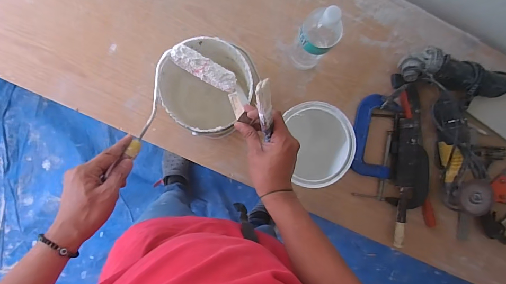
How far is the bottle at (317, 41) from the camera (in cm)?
66.4
